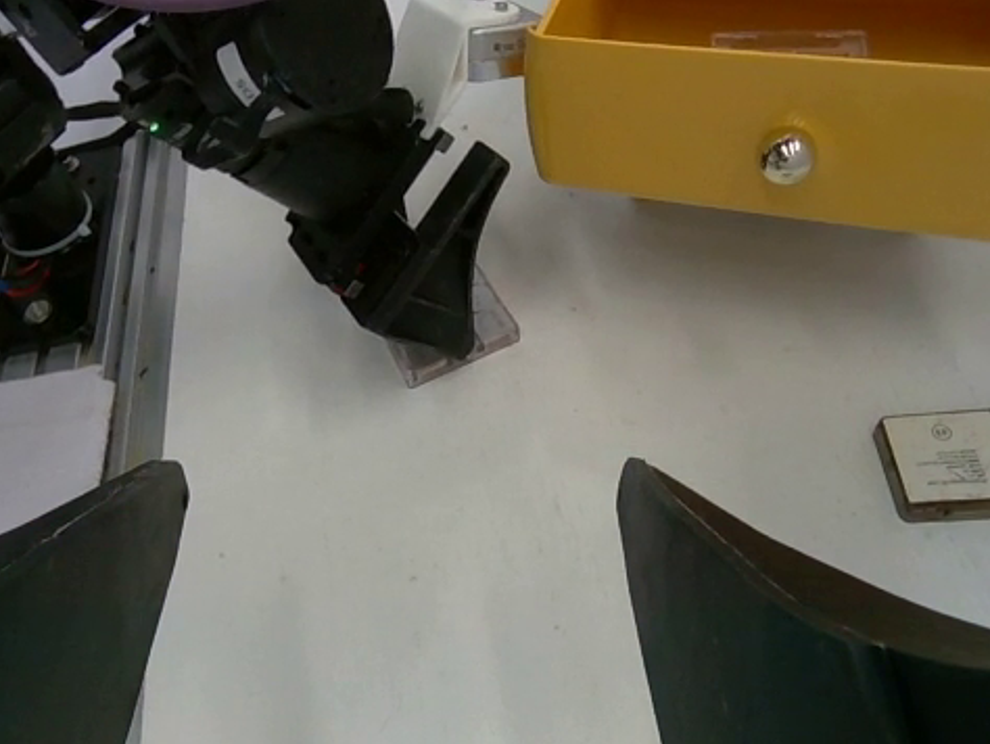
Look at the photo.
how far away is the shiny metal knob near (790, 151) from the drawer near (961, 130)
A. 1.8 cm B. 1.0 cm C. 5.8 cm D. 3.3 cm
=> C.
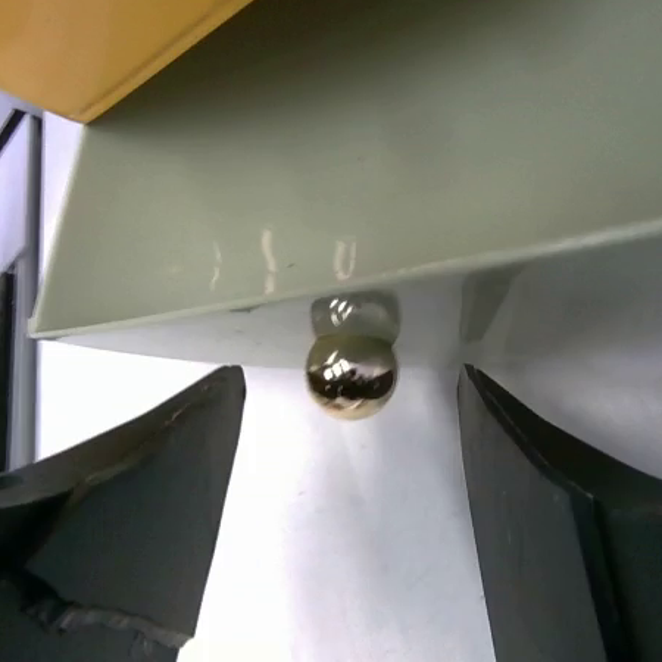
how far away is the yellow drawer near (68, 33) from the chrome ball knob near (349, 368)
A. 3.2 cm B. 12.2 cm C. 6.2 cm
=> B.
